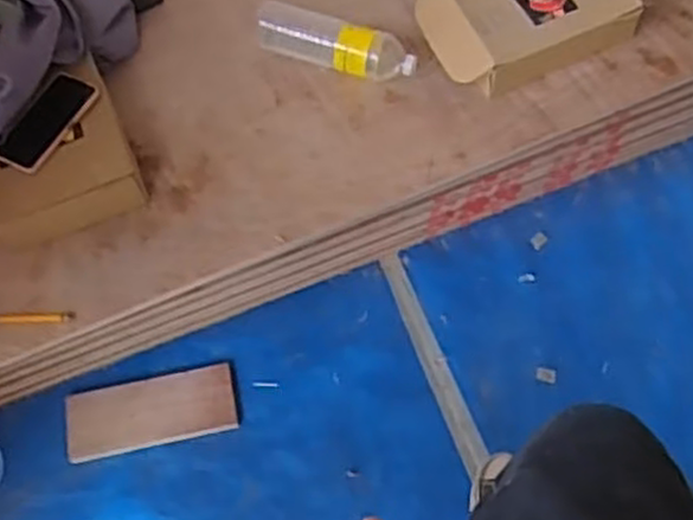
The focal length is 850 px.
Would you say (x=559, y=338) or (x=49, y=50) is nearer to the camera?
(x=49, y=50)

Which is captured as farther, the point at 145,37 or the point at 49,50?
the point at 145,37

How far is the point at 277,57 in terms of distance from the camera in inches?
51.27

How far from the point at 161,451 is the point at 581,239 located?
2.441 feet

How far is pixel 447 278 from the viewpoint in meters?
1.39

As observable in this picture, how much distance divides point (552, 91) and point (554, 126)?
0.06m

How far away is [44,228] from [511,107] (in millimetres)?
691

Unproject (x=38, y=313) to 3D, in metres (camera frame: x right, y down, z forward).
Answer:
(-0.416, 0.072, 1.153)

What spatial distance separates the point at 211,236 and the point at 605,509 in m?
0.81

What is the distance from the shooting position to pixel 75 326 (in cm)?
113.3

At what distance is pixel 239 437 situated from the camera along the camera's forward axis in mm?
1276

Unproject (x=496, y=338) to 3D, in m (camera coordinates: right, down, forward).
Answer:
(0.239, 0.124, 1.345)

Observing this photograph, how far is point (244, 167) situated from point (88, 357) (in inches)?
15.11

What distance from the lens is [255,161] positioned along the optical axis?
48.54 inches

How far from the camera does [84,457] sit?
1.27m

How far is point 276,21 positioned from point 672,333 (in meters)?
0.77

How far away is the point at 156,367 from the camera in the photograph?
132.5cm

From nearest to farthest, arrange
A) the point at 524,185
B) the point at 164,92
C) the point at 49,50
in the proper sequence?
the point at 49,50 < the point at 164,92 < the point at 524,185

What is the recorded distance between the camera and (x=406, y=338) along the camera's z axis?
1.34 meters

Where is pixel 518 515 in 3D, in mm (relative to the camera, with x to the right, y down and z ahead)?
(102, 151, 499)

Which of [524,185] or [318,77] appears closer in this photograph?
[318,77]

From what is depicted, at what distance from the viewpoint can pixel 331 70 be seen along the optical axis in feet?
4.24

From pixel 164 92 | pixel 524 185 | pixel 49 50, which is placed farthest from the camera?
pixel 524 185
